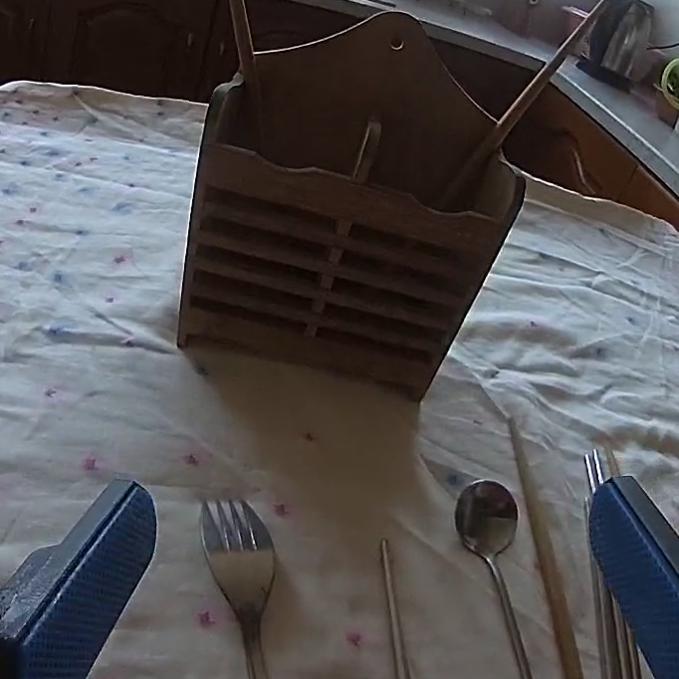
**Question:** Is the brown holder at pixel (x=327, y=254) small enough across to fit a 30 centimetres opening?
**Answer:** yes

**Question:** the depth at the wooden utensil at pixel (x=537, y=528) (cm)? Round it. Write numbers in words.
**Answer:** twenty-nine centimetres

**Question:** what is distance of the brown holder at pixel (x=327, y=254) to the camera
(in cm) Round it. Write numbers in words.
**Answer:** twenty-nine centimetres

